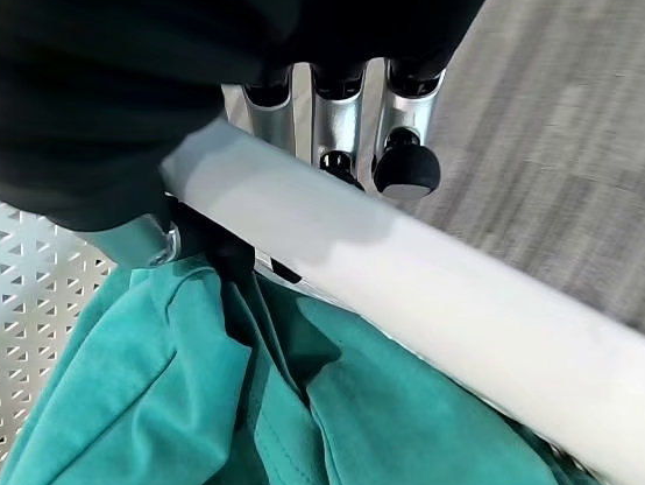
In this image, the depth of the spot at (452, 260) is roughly 0.071 m.
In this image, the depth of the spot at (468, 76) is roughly 0.661 m.
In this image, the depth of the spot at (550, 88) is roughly 0.600 m.
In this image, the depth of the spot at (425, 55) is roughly 0.093 m.
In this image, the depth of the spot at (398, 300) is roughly 0.073 m.
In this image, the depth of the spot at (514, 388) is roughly 0.068 m.
